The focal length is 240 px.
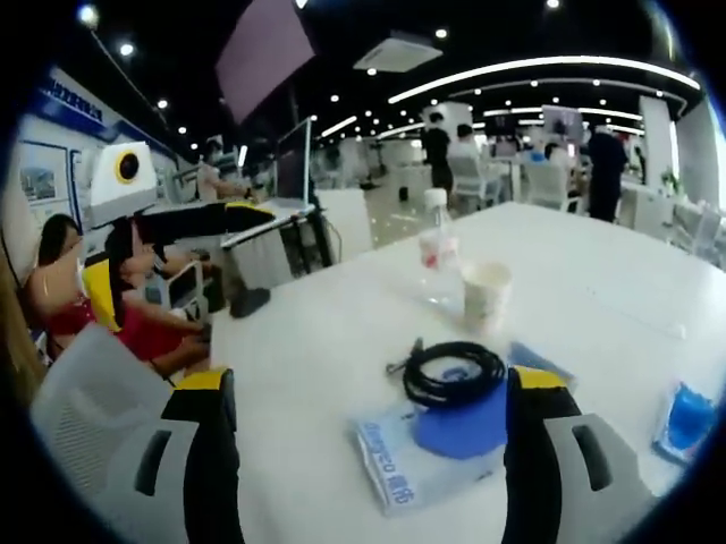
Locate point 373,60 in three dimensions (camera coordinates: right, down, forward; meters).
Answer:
(0.068, -2.773, 2.345)

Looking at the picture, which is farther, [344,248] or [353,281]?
[344,248]

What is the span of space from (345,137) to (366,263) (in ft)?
16.568

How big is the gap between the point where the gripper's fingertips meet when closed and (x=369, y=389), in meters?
0.148

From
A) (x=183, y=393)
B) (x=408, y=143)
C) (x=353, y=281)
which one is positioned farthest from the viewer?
(x=408, y=143)

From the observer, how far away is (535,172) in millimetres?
1878

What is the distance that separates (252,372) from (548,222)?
2.928 ft

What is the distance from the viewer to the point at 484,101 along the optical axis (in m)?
4.060

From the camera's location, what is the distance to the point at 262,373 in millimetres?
289

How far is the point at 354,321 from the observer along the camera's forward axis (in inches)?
14.79

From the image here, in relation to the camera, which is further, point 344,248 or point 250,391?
point 344,248

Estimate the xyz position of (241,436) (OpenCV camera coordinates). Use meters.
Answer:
(-0.144, 0.192, 0.192)

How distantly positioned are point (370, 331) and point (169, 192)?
4661mm

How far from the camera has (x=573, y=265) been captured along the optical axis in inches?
14.90

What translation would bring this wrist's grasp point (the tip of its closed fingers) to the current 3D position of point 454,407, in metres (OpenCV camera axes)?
(0.071, 0.080, 0.065)

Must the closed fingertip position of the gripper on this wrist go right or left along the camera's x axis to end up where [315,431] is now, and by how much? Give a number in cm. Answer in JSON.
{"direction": "left", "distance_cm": 6.6}

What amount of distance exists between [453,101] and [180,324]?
6022 millimetres

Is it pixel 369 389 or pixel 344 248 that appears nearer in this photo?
pixel 369 389

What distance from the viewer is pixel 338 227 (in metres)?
2.061

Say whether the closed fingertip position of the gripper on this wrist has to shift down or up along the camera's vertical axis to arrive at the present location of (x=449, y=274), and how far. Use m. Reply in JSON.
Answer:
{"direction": "up", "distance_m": 0.044}

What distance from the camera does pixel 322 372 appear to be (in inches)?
11.15

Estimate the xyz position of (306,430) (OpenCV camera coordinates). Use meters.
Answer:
(-0.065, 0.172, 0.205)

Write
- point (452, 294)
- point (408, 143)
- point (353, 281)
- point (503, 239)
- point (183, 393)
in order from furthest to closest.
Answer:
point (408, 143)
point (503, 239)
point (353, 281)
point (452, 294)
point (183, 393)

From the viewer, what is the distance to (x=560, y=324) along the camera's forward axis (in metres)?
0.258

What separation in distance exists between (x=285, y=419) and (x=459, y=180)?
3031 mm

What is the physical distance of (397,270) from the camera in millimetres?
511

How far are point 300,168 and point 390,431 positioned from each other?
2.051ft
